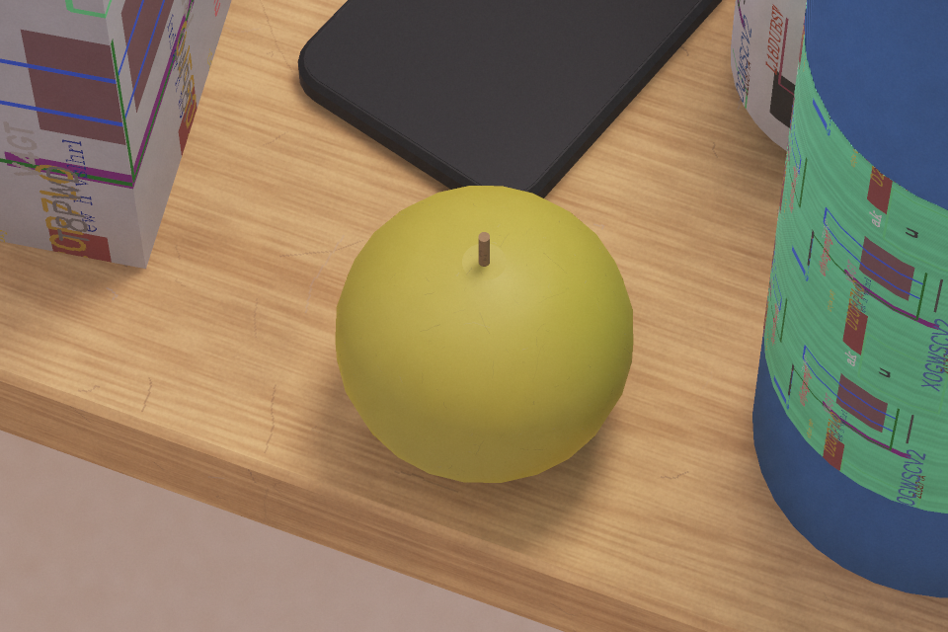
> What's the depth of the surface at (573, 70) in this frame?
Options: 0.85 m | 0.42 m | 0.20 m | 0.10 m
0.85 m
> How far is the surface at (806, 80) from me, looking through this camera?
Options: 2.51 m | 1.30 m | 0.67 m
0.67 m
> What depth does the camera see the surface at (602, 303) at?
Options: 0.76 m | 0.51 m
0.76 m
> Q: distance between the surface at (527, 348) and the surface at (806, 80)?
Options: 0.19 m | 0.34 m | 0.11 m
0.11 m
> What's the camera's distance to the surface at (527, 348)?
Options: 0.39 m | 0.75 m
0.75 m
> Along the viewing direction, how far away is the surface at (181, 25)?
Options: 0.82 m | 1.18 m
0.82 m
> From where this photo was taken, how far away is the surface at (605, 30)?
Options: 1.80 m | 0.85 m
0.85 m
